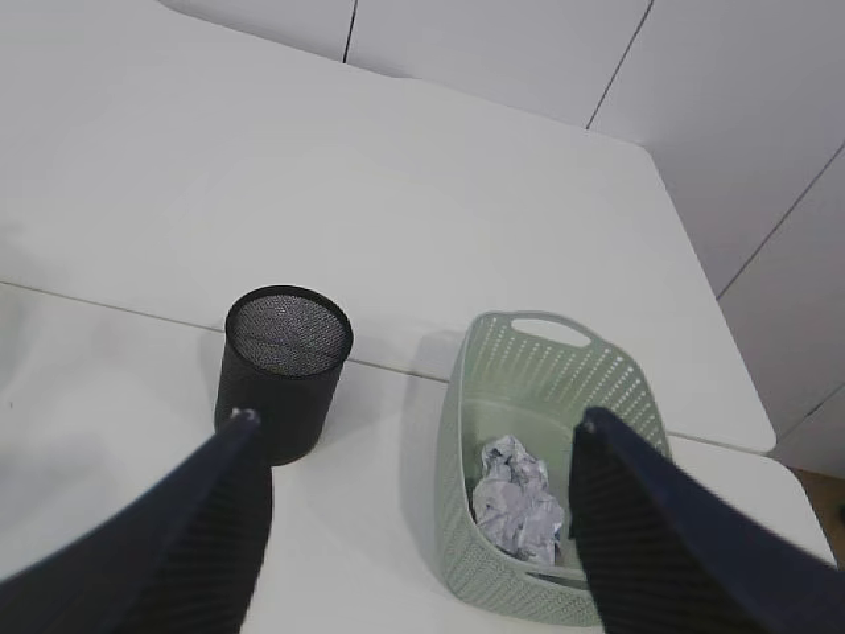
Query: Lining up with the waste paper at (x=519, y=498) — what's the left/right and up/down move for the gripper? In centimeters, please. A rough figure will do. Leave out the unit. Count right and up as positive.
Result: +7, -24
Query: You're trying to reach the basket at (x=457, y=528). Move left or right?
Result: right
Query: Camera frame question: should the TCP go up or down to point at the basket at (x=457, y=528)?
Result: down
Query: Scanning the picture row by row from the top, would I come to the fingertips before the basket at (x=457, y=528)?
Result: yes
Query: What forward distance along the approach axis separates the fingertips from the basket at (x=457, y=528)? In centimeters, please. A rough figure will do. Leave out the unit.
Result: 19
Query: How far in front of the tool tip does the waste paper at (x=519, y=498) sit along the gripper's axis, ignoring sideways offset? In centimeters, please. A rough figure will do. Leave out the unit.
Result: 25
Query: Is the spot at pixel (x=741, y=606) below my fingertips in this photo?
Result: yes
